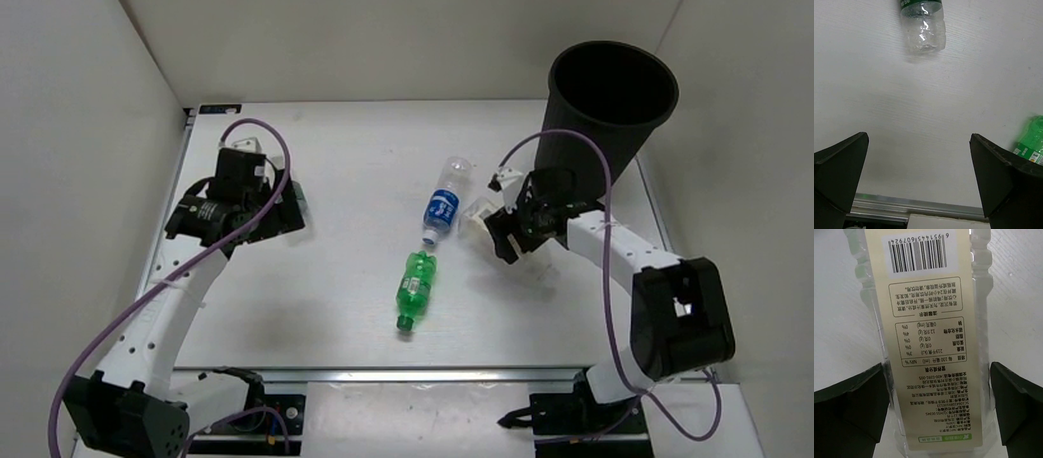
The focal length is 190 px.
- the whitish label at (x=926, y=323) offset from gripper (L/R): 0.7 centimetres to the left
